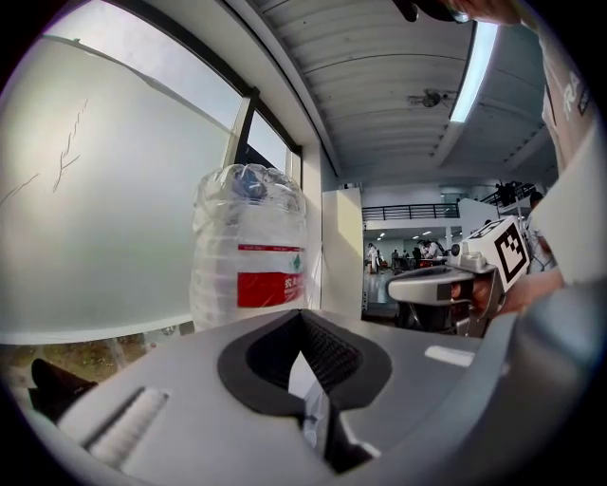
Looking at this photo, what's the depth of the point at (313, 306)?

1.47 m

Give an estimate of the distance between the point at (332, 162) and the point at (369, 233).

4.27 m

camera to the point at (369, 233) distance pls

5.70 m

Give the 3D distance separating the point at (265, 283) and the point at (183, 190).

0.74 m

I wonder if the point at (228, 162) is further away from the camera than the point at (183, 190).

Yes

